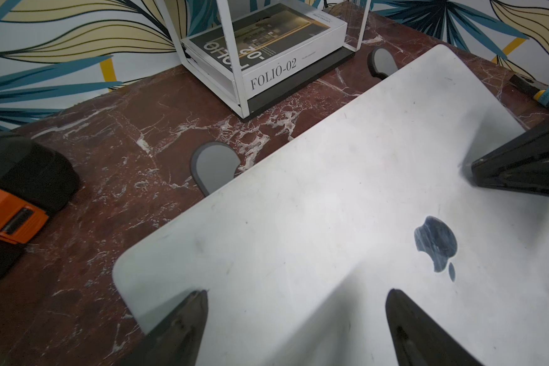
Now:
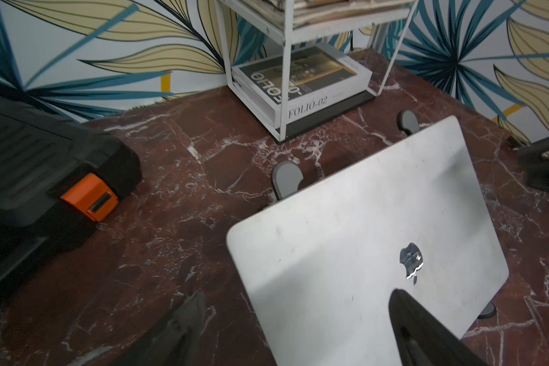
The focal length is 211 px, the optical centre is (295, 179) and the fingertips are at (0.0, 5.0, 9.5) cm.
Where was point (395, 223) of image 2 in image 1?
[394, 193]
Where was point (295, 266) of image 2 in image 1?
[235, 293]
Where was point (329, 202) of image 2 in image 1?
[279, 186]
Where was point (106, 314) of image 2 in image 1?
[37, 354]
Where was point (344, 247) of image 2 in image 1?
[315, 247]
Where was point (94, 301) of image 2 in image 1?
[22, 341]
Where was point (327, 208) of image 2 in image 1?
[276, 195]
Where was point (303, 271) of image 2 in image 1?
[250, 300]
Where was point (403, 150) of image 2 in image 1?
[379, 96]
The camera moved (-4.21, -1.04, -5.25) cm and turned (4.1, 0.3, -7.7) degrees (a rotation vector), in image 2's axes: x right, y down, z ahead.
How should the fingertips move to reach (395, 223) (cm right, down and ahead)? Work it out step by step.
Match in image 1: (394, 193)
Lens distortion: small
Without the rotation = (394, 193) rotated by (-4.1, -0.3, 7.7) degrees = (390, 221)
Disparity in x = 390 - 395 = -5 px, too small to triangulate
Depth by eye: about 21.0 cm
Right of the camera: about 10.0 cm
Down from the camera: about 4.1 cm
Offset = (right, down, depth) - fingertips = (10.0, 4.1, 21.0) - (0.0, 5.0, 9.5) = (10.0, -0.9, 11.5) cm
If I closed now, would that point be between the fingertips? no
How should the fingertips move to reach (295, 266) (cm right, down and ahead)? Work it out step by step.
Match in image 1: (235, 293)
Lens distortion: small
Without the rotation = (235, 293) rotated by (-4.1, -0.3, 7.7) degrees = (215, 304)
Disparity in x = 215 - 295 = -80 px
Pixels from centre = 215 - 295 = -80 px
Depth = (focal length * move right - pixels from centre * move ahead) / disparity = (211 * (-4.21) - (-80) * (-5.25)) / (-80) = (-888.31 - 420) / (-80) = -1308.31 / (-80) = 16.4 cm
Right of the camera: about 0.0 cm
Down from the camera: about 6.3 cm
Offset = (right, down, depth) - fingertips = (0.0, 6.3, 16.4) - (0.0, 5.0, 9.5) = (0.0, 1.3, 6.9) cm
If I closed now, would that point be between the fingertips? no
